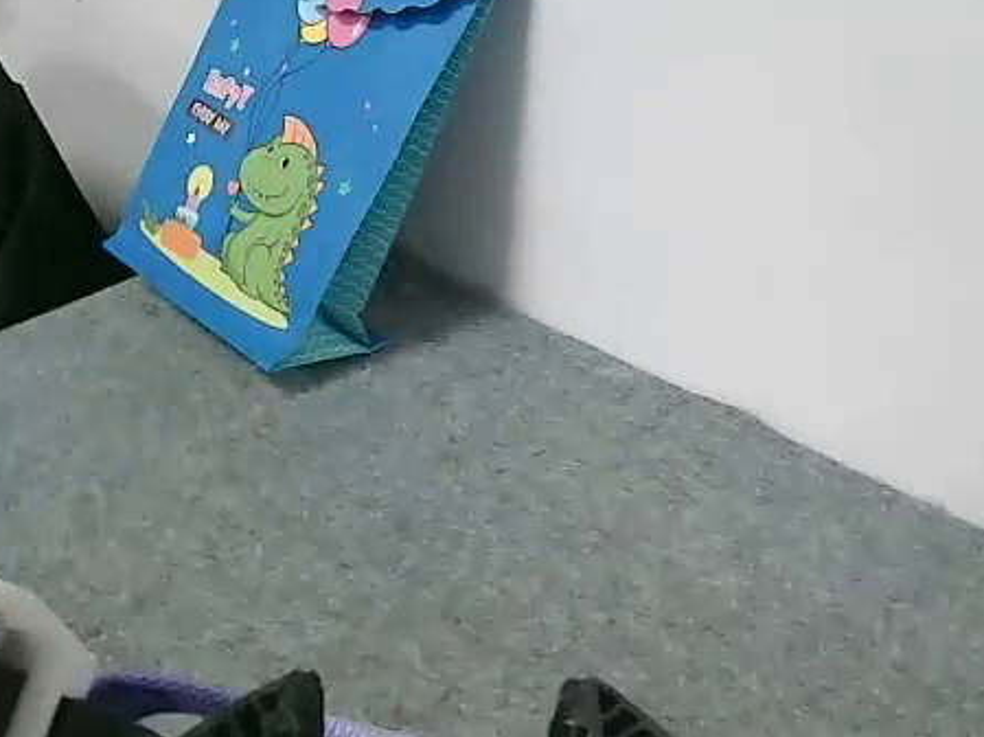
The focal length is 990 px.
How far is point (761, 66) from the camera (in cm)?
44.2
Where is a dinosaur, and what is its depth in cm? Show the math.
Pixel: (283, 172)
Endpoints: (248, 294), (298, 118)
Apparent size = √((298 - 248)² + (294 - 118)²) = 183 px
Physical size ≈ 10.5 cm
Distance = focal length · physical size / apparent size = 990 · 10.5 / 183 = 56.8 cm
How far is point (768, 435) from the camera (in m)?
0.520
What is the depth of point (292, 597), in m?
0.439
